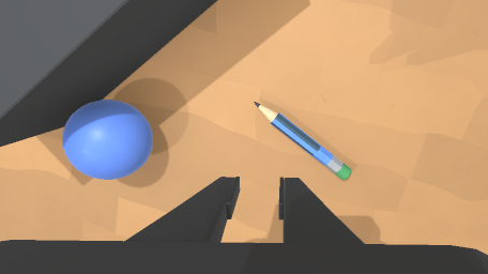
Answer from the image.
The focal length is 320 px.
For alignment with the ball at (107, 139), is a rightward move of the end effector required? no
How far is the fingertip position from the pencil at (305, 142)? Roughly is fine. 4 in
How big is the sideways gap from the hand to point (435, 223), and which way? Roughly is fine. right by 5 in
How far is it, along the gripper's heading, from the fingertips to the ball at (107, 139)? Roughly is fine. 3 in
